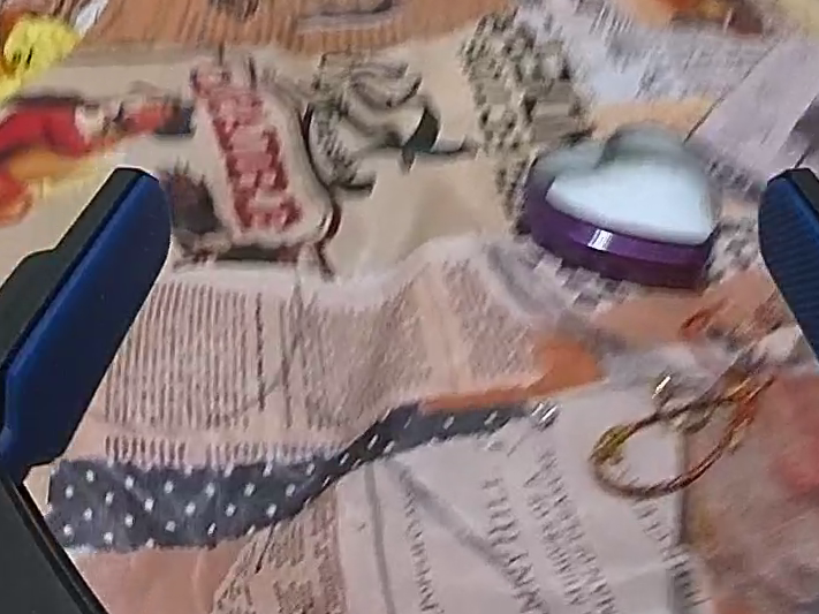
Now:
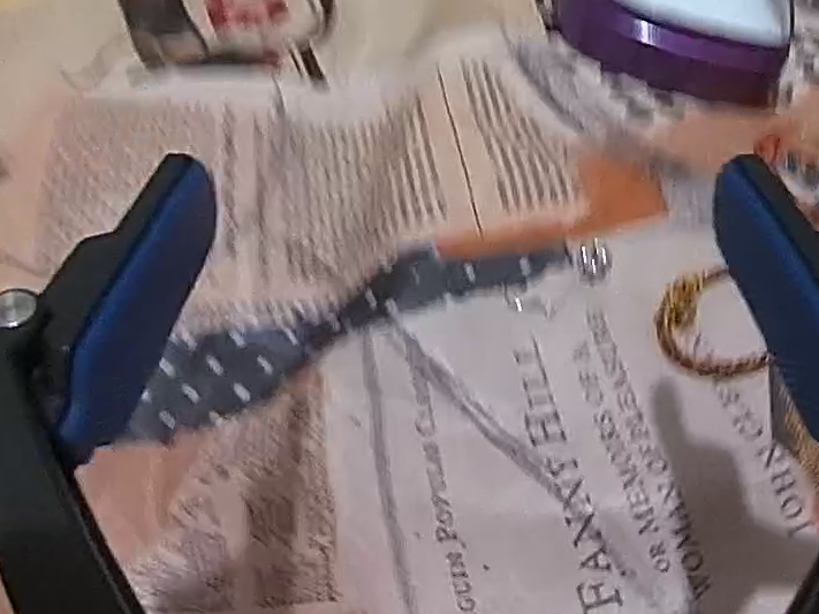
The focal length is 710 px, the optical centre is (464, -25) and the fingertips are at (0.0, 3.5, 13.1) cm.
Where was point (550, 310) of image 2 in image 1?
[510, 449]
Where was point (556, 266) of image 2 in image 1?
[516, 417]
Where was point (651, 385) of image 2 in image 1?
[585, 503]
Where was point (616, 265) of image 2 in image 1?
[562, 417]
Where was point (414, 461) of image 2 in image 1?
[404, 554]
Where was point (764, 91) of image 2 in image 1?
[693, 278]
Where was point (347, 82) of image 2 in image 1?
[352, 276]
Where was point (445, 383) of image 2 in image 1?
[428, 500]
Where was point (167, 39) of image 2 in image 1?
[202, 237]
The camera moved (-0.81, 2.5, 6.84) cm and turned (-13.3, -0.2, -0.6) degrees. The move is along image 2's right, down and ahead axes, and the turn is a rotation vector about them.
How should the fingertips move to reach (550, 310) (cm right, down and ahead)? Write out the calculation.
Same point in image 1: (510, 449)
Lens distortion: too large to triangulate
Estimated depth: about 18.1 cm
Right of the camera: about 2.4 cm
Down from the camera: about 9.3 cm
From the fingertips = (right, down, depth) - fingertips = (2.4, 9.3, 18.1) - (0.0, 3.5, 13.1) = (2.4, 5.8, 5.0) cm
Between the fingers? no
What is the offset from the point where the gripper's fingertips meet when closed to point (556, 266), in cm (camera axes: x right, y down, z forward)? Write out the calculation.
Same point in image 1: (516, 417)
Lens distortion: too large to triangulate
Estimated depth: about 19.4 cm
Right of the camera: about 2.7 cm
Down from the camera: about 8.5 cm
From the fingertips = (right, down, depth) - fingertips = (2.7, 8.5, 19.4) - (0.0, 3.5, 13.1) = (2.7, 5.0, 6.3) cm
Between the fingers? no
